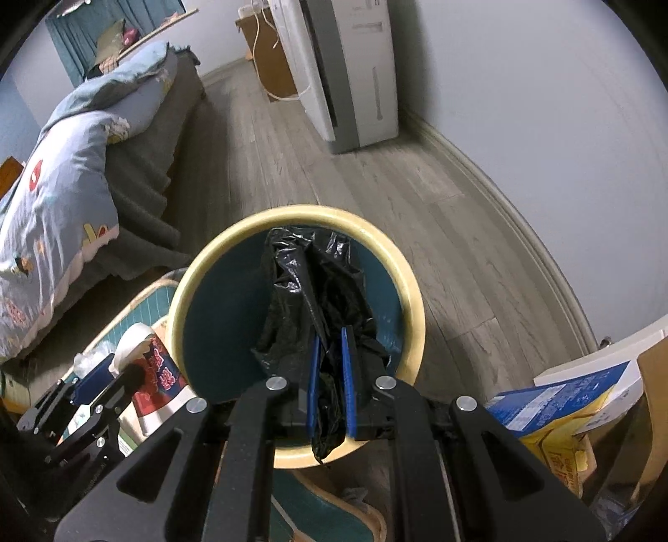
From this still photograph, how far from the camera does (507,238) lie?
0.48m

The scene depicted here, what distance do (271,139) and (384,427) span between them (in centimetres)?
98.6

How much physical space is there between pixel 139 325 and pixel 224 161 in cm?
88.5

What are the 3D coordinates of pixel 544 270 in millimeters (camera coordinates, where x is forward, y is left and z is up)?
(390, -436, 5)

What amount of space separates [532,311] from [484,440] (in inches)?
20.28

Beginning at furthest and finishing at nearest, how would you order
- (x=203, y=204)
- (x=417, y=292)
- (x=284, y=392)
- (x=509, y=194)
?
(x=203, y=204)
(x=509, y=194)
(x=417, y=292)
(x=284, y=392)

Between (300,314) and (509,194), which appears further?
(509,194)

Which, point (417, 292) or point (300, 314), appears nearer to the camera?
point (300, 314)

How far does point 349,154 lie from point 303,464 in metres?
0.76

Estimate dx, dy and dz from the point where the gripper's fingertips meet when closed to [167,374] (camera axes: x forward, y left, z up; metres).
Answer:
(0.001, 0.105, -0.028)

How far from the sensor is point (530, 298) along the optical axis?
42.0 cm

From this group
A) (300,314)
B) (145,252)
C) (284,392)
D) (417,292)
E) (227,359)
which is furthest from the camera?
(145,252)

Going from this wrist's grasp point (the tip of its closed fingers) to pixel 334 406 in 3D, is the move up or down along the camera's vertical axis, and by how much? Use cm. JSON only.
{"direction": "down", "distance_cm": 2.0}

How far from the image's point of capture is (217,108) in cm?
121.4

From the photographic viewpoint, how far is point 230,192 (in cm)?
73.7

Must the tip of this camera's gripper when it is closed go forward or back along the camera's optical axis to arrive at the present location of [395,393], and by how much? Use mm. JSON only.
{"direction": "back", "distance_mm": 58}

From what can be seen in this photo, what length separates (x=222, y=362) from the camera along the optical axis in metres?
0.29

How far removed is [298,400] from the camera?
0.07 m

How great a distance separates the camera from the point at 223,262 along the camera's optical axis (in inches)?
11.24

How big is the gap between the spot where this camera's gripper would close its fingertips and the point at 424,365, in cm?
35.3

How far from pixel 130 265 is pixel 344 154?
66.6 cm

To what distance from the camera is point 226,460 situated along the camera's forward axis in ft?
0.14

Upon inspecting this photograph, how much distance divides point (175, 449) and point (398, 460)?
0.06 meters

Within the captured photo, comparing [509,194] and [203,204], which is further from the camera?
[203,204]

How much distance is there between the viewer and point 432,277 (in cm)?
48.9

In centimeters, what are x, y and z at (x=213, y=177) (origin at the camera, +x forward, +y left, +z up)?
(80.6, 42.2, 34.2)

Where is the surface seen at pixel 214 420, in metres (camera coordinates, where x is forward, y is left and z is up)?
(0.064, 0.036, -0.046)
